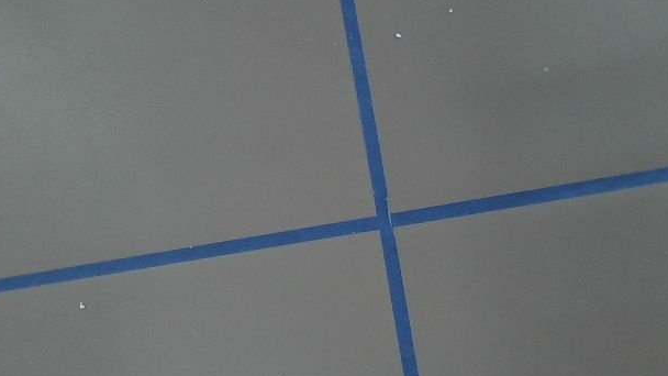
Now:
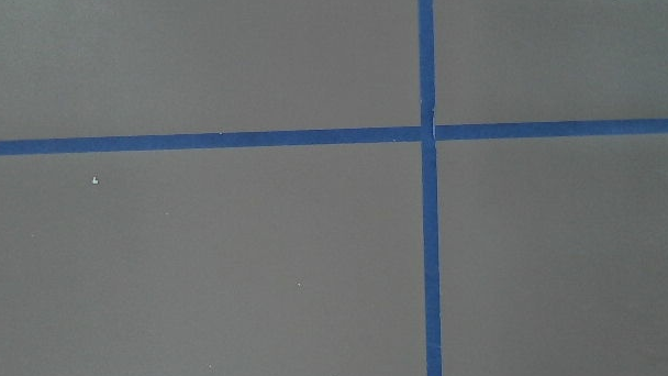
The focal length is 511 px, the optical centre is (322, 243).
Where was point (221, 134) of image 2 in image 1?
[192, 248]
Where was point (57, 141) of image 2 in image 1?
[45, 273]
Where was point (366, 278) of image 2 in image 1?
[345, 368]
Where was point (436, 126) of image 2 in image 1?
[392, 214]
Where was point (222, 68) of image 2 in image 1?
[186, 187]
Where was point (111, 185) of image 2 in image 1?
[97, 308]
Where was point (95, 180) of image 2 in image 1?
[81, 306]
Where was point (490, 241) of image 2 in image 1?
[460, 317]
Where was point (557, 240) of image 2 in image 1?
[525, 308]
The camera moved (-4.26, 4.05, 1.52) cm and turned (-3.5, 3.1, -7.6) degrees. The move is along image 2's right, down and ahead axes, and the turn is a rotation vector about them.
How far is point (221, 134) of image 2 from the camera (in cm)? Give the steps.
Match in image 1: (192, 248)
Lens distortion: small
Corrected for the turn = (192, 248) rotated by (3.5, -3.1, 7.6) degrees = (164, 197)
Shift in y = 197 - 134 = 63 px
Pixels from centre = 197 - 243 = -46 px
Depth = (focal length · move down - pixels from centre · move ahead) / shift = (511 · 4.05 - (-46) · 1.52) / 63 = (2069.55 - (-69.92)) / 63 = 2139.47 / 63 = 34.0 cm
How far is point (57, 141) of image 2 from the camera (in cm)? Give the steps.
Match in image 1: (45, 273)
Lens distortion: small
Corrected for the turn = (45, 273) rotated by (3.5, -3.1, 7.6) degrees = (9, 202)
Shift in y = 202 - 141 = 61 px
Pixels from centre = 202 - 243 = -41 px
Depth = (focal length · move down - pixels from centre · move ahead) / shift = (511 · 4.05 - (-41) · 1.52) / 61 = (2069.55 - (-62.32)) / 61 = 2131.87 / 61 = 34.9 cm
